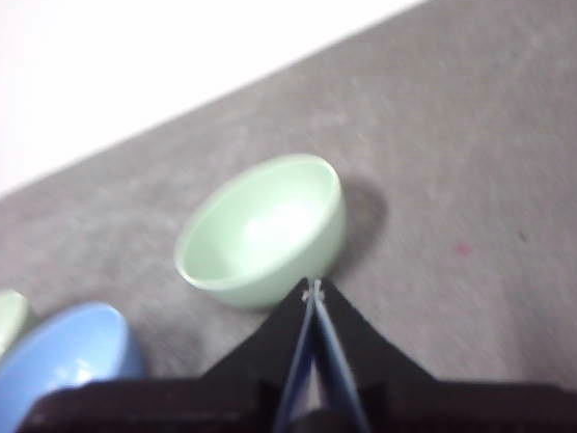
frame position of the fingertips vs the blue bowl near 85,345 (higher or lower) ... higher
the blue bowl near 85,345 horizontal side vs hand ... left
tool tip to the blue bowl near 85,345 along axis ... 18.8 centimetres
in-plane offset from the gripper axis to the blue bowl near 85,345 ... left 17.9 centimetres; down 16.9 centimetres
